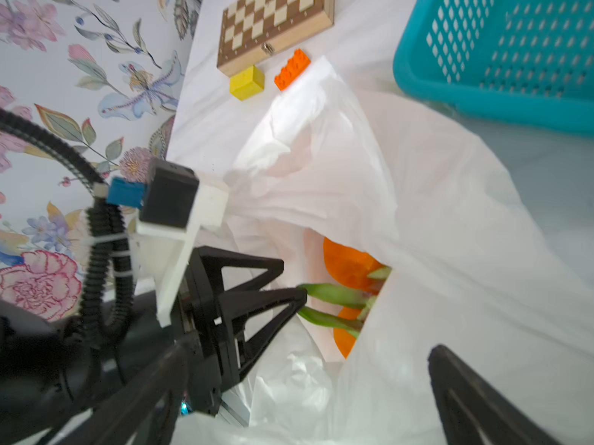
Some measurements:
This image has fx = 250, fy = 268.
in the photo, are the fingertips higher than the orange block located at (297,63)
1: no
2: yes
1
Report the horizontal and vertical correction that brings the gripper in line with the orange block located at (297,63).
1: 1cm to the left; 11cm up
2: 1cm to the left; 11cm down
1
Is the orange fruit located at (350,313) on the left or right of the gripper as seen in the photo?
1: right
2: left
1
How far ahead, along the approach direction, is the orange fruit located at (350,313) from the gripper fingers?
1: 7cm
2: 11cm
2
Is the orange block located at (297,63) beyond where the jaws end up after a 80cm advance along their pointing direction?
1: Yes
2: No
2
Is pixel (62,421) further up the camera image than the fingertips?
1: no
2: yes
1
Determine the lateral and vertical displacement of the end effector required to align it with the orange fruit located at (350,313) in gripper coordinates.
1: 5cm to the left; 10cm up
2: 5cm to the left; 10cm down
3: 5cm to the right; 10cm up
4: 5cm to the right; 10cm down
4
